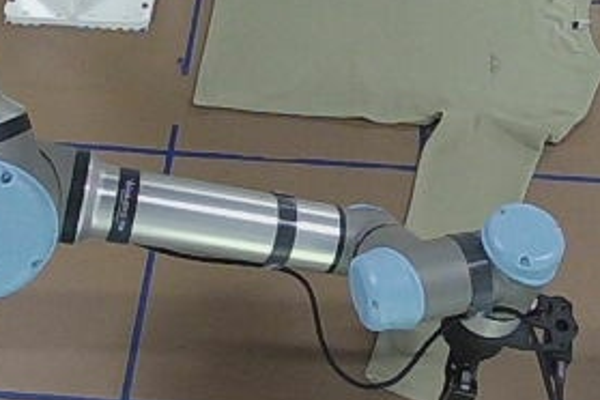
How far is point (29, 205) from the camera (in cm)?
59.4
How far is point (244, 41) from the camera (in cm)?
139.6
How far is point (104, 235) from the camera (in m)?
0.78
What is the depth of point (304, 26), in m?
1.42
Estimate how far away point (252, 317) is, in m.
1.09
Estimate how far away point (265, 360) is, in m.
1.06
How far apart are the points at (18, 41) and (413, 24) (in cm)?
69.9
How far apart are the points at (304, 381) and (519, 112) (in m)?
0.57
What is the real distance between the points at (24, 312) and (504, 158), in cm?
75.3
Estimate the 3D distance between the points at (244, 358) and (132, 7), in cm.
68.6
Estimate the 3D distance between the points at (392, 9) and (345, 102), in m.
0.24
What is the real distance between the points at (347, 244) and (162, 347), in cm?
36.3
